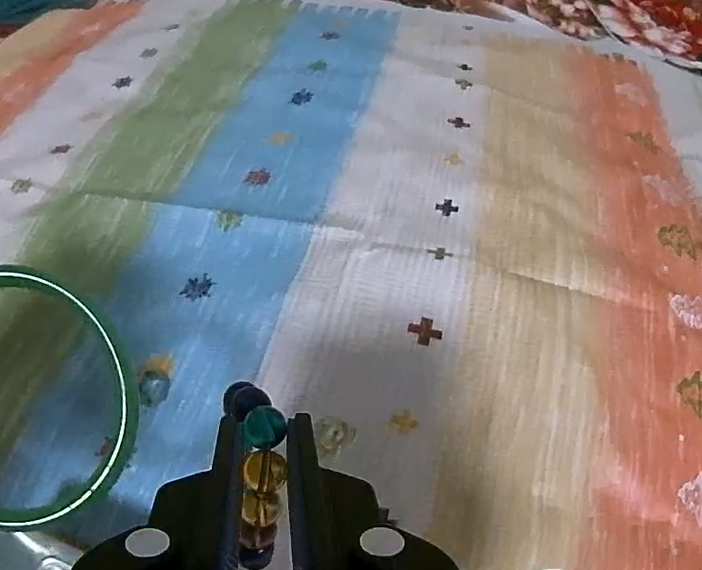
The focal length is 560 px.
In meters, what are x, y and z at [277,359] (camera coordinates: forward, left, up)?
(0.307, 0.040, -0.041)

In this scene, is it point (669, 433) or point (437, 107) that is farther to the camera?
point (437, 107)

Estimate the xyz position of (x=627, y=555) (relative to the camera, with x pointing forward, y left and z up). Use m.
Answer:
(0.238, -0.147, -0.134)

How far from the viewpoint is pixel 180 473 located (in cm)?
26.2

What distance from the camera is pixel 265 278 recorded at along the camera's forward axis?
345 mm

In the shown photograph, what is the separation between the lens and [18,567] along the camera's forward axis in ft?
0.703

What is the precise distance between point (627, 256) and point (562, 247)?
2.09 inches

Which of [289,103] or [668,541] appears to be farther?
[289,103]

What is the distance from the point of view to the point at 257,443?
0.384 ft

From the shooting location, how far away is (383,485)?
261mm

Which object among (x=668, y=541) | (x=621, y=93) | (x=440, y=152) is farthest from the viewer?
(x=621, y=93)

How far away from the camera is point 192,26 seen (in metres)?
0.587

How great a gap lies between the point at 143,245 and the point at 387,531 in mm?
323

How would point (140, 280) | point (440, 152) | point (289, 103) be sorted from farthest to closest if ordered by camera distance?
point (289, 103)
point (440, 152)
point (140, 280)

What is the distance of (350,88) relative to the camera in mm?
496

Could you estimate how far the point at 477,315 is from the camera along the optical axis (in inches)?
13.00

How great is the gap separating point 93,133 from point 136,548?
1.516 feet

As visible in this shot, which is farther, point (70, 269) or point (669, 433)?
point (70, 269)

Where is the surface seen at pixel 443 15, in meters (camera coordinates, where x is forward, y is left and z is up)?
(0.624, -0.121, 0.328)

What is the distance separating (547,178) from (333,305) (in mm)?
213

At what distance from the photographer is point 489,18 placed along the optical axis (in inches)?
24.73

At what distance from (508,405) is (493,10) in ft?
1.799

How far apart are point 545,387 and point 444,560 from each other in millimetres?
244
